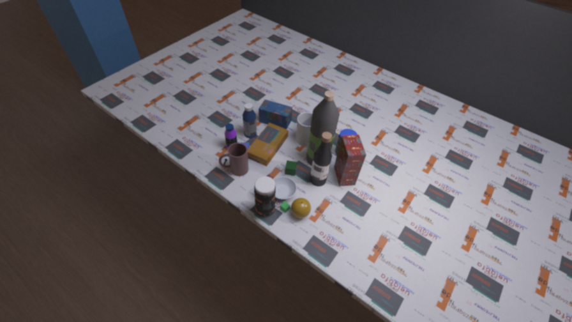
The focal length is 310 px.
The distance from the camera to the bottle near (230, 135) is 114.7 cm.
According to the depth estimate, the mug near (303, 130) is 117.0 cm from the camera.
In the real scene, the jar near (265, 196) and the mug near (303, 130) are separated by 35.0 cm, point to point.
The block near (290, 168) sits 111.5 cm from the camera.
